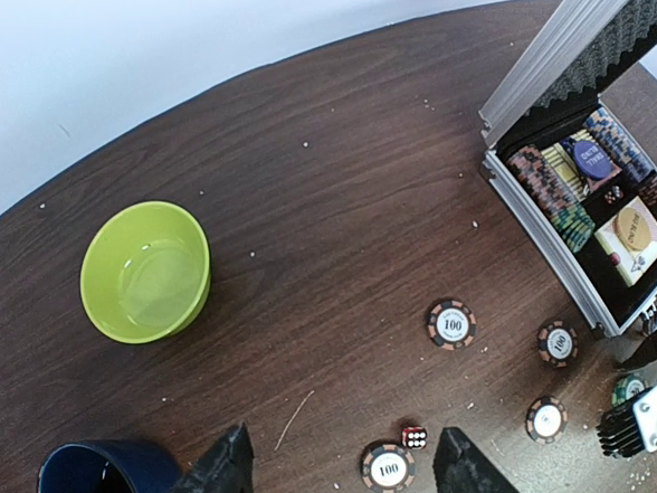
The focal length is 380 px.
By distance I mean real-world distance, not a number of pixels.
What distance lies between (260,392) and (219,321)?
0.221 feet

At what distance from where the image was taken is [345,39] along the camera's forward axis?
428 millimetres

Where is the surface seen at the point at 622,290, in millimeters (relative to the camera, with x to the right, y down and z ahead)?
(274, 40, 275)

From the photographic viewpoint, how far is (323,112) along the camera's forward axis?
37.7 cm

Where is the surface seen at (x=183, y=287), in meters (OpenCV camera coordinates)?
(-0.120, 0.034, 0.297)

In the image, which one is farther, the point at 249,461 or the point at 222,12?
the point at 222,12

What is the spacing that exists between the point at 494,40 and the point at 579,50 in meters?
0.310

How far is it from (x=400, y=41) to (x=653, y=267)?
39.3cm

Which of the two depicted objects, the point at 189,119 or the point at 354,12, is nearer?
the point at 189,119

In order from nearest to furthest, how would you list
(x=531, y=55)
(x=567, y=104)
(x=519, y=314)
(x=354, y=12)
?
1. (x=531, y=55)
2. (x=519, y=314)
3. (x=567, y=104)
4. (x=354, y=12)

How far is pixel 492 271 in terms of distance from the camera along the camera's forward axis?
1.008ft

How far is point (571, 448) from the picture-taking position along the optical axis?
24.3cm

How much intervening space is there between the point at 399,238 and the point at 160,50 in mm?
308

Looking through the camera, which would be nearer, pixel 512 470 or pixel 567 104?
pixel 512 470

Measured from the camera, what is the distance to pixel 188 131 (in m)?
0.373

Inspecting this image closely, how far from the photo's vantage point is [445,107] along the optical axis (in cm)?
38.0

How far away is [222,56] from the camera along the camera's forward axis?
1.235ft

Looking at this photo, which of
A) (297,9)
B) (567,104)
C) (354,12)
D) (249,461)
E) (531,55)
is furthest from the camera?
(354,12)

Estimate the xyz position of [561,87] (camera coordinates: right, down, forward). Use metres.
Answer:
(0.226, -0.156, 0.297)

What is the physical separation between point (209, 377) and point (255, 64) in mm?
346

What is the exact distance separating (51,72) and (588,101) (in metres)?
0.570

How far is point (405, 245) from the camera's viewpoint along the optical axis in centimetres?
31.8

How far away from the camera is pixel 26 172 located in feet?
1.113
